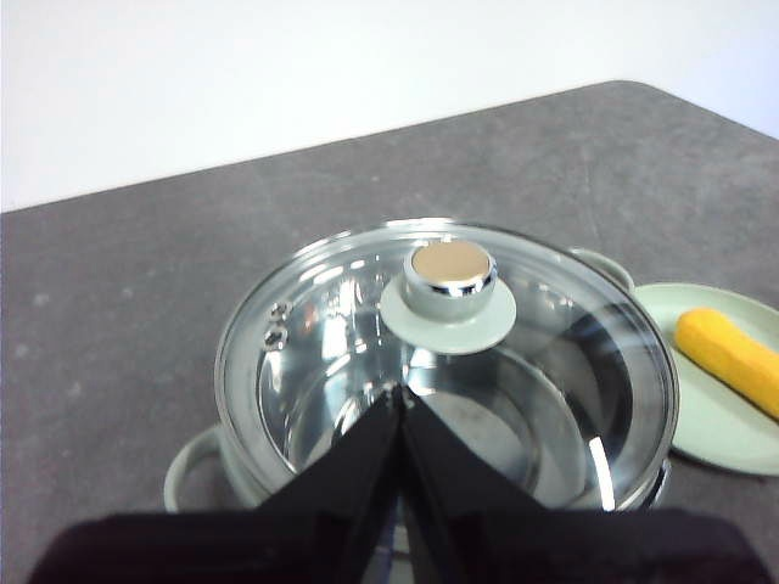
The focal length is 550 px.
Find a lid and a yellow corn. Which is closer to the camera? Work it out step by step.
Lid: pixel (582, 376), depth ≈ 35.2 cm
Yellow corn: pixel (707, 337), depth ≈ 45.2 cm
Comparison: 35.2 < 45.2
Answer: lid
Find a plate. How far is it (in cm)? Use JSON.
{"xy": [723, 431], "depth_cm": 42.0}
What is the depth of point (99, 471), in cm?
40.6
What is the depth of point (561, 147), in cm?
79.6
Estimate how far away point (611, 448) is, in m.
0.294
